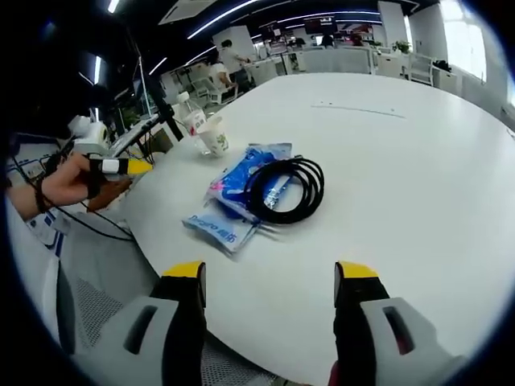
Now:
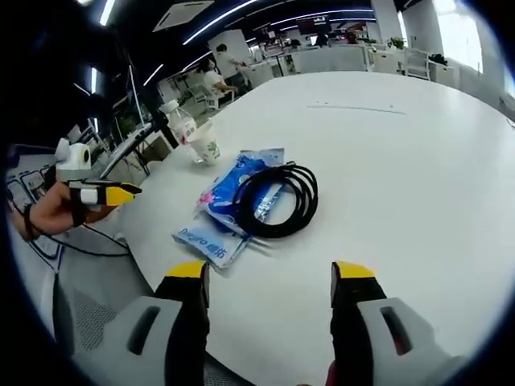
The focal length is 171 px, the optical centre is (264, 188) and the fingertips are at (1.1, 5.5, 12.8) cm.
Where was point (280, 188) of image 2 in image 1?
[288, 180]
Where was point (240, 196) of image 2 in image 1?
[250, 186]
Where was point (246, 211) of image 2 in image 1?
[256, 200]
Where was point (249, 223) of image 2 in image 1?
[259, 210]
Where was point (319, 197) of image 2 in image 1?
[324, 190]
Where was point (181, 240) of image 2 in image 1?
[191, 226]
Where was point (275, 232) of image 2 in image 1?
[284, 217]
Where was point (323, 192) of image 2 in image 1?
[328, 186]
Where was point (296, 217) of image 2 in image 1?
[303, 206]
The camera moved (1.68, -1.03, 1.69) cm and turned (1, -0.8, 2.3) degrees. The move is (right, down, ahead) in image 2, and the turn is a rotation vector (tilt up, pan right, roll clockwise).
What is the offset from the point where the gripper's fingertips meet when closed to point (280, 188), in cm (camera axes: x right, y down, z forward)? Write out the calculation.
Match in image 1: (288, 180)
Lens distortion: small
Corrected for the turn = (288, 180) rotated by (-1, 0.8, -2.3) degrees = (290, 182)
Parallax in x = 290 − 280 = 10 px
Pixels from centre = 290 − 264 = 26 px
Depth = (focal length × move right − pixels from centre × move ahead) / parallax = (171 × 1.68 − 26 × 1.69) / 10 = (287.28 − 43.94) / 10 = 243.34 / 10 = 24.3 cm
Right of the camera = (x − centre x) × depth / focal length = (280 − 264) × 24.3 / 171 = 2.3 cm
Down from the camera = (y − centre y) × depth / focal length = (188 − 188) × 24.3 / 171 = 0.0 cm
From the fingertips = (right, down, depth) − fingertips = (2.3, 0.0, 24.3) − (1.1, 5.5, 12.8) = (1.2, -5.5, 11.5) cm
Between the fingers? no
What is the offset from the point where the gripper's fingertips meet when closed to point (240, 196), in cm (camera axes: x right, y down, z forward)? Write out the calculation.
Match in image 1: (250, 186)
Lens distortion: too large to triangulate
Estimated depth ≈ 23.5 cm
Right of the camera = (x − centre x) × depth / focal length = (240 − 264) × 23.5 / 171 = -3.3 cm
Down from the camera = (y − centre y) × depth / focal length = (196 − 188) × 23.5 / 171 = 1.1 cm
From the fingertips = (right, down, depth) − fingertips = (-3.3, 1.1, 23.5) − (1.1, 5.5, 12.8) = (-4.4, -4.4, 10.7) cm
Between the fingers? no
